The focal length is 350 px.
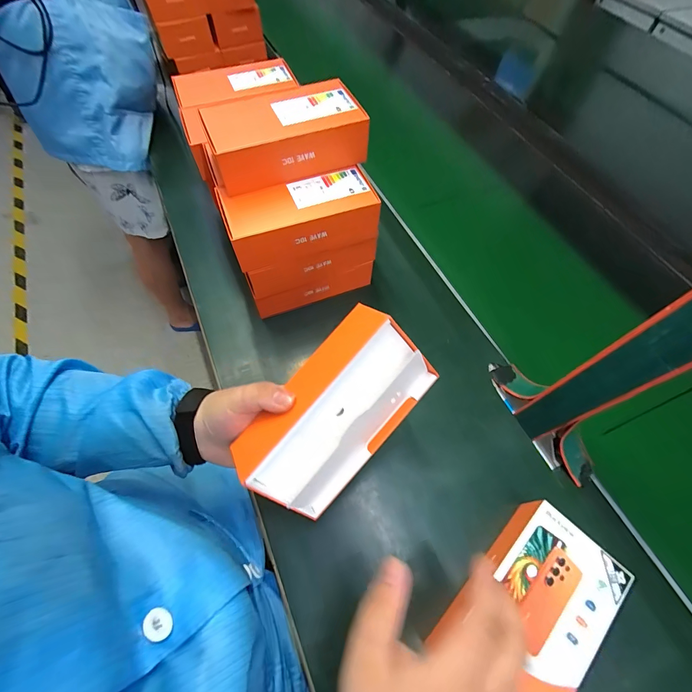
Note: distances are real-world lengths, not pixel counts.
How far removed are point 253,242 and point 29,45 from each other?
589mm

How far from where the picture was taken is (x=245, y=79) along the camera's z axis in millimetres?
568

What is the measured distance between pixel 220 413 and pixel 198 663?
7.02 inches

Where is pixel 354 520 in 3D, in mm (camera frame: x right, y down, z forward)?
(10, 211, 419)

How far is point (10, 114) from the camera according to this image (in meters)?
1.825

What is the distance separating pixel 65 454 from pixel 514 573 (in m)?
0.446

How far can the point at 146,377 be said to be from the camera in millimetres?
352

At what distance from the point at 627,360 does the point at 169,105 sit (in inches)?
38.52

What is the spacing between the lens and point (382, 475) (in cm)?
42.9

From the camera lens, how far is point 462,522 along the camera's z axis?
0.413 metres

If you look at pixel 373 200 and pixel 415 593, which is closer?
pixel 415 593

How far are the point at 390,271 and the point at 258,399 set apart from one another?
1.231 feet

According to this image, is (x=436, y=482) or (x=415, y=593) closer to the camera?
(x=415, y=593)

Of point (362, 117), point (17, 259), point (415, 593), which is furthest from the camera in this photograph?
point (17, 259)

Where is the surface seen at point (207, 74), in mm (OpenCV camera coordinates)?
(-230, -450, 572)

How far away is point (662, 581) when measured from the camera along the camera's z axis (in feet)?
1.279

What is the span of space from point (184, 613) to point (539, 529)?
1.099 feet

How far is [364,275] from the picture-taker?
0.549 meters

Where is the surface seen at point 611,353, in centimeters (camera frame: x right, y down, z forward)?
(24.1, 0.7, 31.5)

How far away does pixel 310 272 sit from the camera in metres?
0.495

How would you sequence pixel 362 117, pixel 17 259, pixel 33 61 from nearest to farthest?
pixel 362 117 < pixel 33 61 < pixel 17 259

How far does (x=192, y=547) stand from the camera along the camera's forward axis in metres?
0.290

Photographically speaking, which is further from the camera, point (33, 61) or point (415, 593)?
point (33, 61)
